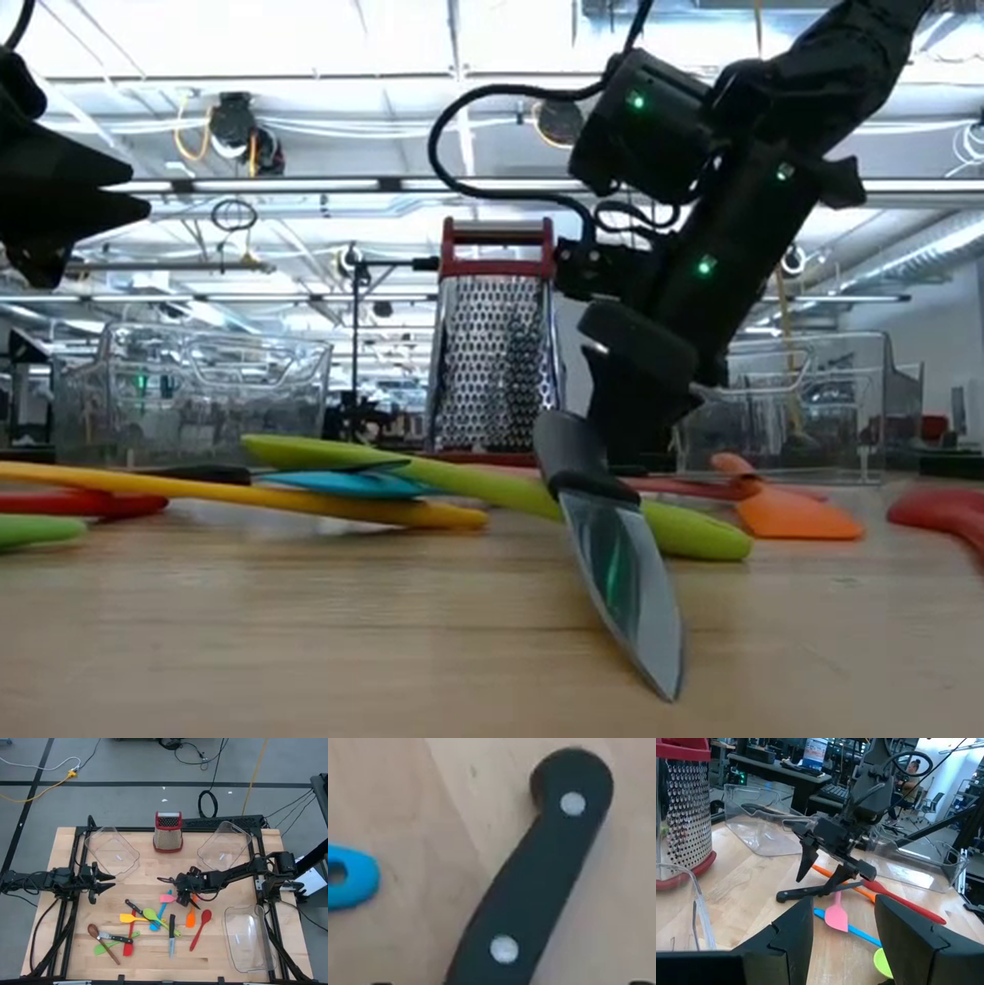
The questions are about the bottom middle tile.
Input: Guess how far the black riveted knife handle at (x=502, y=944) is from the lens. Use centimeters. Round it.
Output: Along the camera's viewing axis, the black riveted knife handle at (x=502, y=944) is 11 centimeters out.
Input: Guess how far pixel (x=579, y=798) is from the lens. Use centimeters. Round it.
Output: Along the camera's viewing axis, pixel (x=579, y=798) is 12 centimeters out.
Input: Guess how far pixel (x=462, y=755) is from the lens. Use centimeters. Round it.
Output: Along the camera's viewing axis, pixel (x=462, y=755) is 14 centimeters out.
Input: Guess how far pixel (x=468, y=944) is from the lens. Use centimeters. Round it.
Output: Along the camera's viewing axis, pixel (x=468, y=944) is 11 centimeters out.
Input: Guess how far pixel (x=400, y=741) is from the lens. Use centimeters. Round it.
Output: Along the camera's viewing axis, pixel (x=400, y=741) is 14 centimeters out.
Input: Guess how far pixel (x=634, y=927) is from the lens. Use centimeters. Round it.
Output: Along the camera's viewing axis, pixel (x=634, y=927) is 13 centimeters out.
